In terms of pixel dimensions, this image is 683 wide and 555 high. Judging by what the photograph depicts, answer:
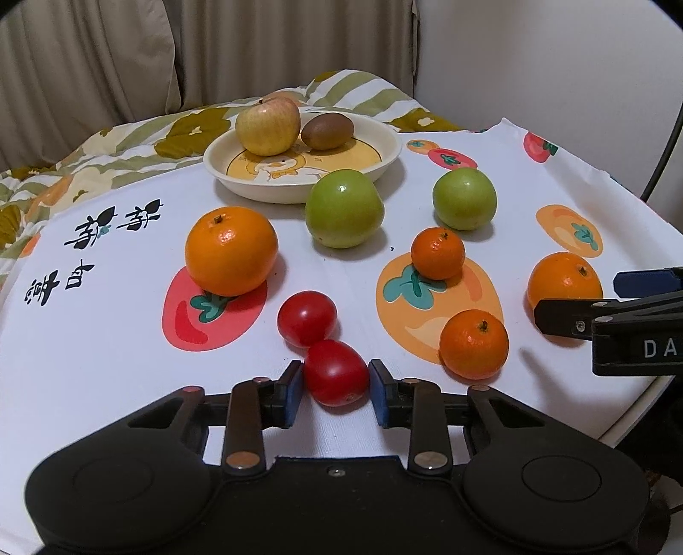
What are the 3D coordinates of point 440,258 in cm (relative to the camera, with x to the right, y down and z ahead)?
(6.6, -2.4, 19.4)

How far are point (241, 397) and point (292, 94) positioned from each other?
1256 millimetres

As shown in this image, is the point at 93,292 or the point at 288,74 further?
the point at 288,74

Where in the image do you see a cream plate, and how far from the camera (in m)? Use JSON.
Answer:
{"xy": [299, 188], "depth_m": 0.230}

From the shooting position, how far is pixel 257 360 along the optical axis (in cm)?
17.3

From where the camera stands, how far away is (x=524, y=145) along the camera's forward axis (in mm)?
365

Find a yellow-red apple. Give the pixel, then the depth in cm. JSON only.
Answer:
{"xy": [267, 126], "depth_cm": 28.6}

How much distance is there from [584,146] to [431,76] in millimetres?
790

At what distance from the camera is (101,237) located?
255 mm

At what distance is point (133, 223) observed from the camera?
0.265 m

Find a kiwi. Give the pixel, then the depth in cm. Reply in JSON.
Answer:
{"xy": [328, 130], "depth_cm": 30.7}

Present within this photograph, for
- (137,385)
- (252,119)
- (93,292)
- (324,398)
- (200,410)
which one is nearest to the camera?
(200,410)

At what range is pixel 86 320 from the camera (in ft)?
0.619

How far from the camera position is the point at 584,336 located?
111 millimetres

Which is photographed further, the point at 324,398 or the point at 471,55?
the point at 471,55

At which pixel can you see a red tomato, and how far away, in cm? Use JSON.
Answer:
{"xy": [336, 373], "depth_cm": 13.7}

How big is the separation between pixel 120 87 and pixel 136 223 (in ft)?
3.726

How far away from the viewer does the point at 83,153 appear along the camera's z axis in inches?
35.43

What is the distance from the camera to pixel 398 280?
8.31 inches

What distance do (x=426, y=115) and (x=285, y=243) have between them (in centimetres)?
84.4

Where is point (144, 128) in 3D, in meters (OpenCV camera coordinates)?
(-0.682, -0.597, 0.865)
